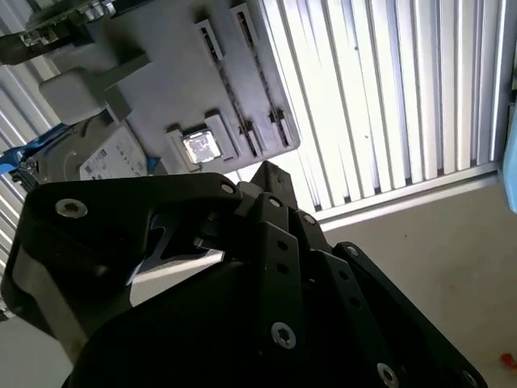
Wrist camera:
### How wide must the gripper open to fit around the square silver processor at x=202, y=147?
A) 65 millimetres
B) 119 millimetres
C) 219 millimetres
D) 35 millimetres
D)

